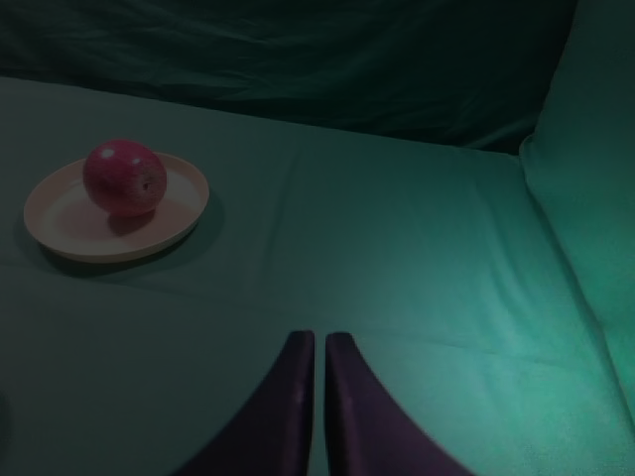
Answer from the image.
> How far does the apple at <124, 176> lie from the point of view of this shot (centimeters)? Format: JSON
{"answer_cm": 48.7}
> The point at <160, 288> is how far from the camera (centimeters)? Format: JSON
{"answer_cm": 47.1}
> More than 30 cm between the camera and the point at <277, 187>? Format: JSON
{"answer": true}
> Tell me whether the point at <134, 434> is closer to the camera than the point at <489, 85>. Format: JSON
{"answer": true}
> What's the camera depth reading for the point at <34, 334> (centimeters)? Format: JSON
{"answer_cm": 42.3}
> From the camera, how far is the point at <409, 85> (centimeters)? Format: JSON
{"answer_cm": 71.1}
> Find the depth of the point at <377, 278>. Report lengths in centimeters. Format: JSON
{"answer_cm": 49.9}
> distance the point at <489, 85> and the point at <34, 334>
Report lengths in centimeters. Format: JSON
{"answer_cm": 62.9}
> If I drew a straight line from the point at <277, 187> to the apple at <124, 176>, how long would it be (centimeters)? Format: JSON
{"answer_cm": 18.3}
